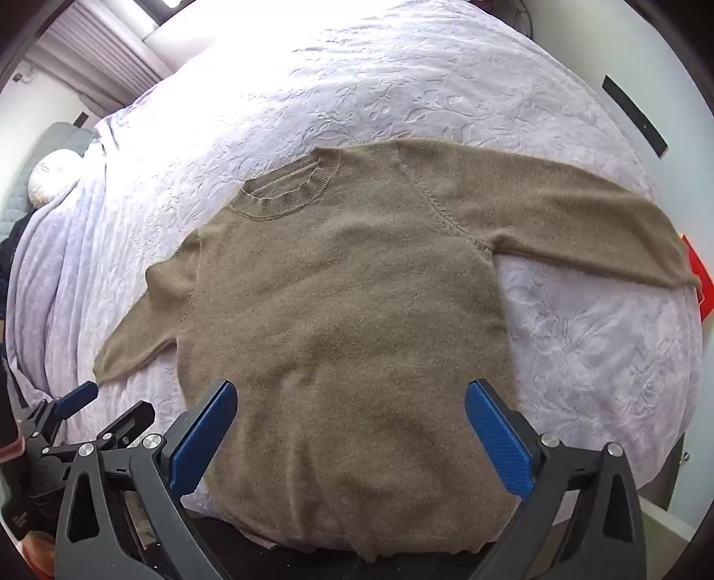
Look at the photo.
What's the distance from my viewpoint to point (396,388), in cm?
24.0

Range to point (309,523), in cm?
23.3

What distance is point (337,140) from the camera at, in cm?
34.9

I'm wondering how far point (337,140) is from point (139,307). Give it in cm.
47.1

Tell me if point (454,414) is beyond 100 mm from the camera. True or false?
True.

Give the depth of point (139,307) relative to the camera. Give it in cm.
42.1

